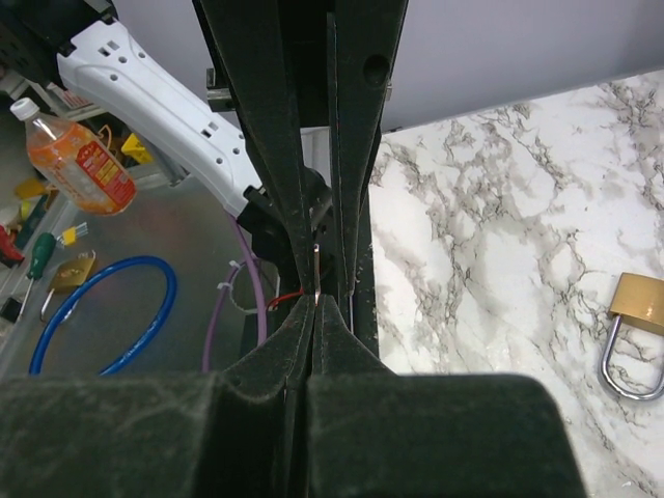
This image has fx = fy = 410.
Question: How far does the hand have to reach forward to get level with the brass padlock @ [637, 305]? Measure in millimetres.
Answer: 104 mm

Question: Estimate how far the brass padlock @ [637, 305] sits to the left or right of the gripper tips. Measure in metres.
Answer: 0.267 m to the right

